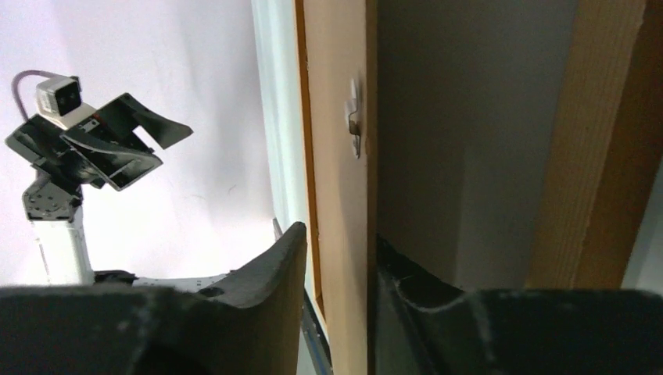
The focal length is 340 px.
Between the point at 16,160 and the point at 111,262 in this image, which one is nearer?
the point at 16,160

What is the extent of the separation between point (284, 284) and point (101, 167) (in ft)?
1.621

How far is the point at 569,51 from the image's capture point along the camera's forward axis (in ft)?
0.326

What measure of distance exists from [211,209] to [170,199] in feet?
0.382

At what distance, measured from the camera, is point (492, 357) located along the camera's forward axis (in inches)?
1.26

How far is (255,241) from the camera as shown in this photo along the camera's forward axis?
109.1 cm

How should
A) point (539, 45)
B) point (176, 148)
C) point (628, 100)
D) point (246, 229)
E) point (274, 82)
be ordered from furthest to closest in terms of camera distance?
1. point (246, 229)
2. point (176, 148)
3. point (274, 82)
4. point (539, 45)
5. point (628, 100)

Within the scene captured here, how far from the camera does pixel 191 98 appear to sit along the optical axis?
90.7cm

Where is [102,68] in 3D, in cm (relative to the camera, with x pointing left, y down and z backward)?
(57.5, -30.0, -82.6)

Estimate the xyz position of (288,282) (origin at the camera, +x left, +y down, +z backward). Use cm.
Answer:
(1.2, 2.4, -8.8)

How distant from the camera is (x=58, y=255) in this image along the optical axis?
1.880 ft

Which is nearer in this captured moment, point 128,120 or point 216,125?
point 128,120

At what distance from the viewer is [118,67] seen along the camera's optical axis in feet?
2.738

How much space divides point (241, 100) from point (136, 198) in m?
0.408

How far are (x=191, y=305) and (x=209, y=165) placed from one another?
1.003 metres

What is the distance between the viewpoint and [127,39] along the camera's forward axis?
822 mm

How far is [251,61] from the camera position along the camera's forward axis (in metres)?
0.922
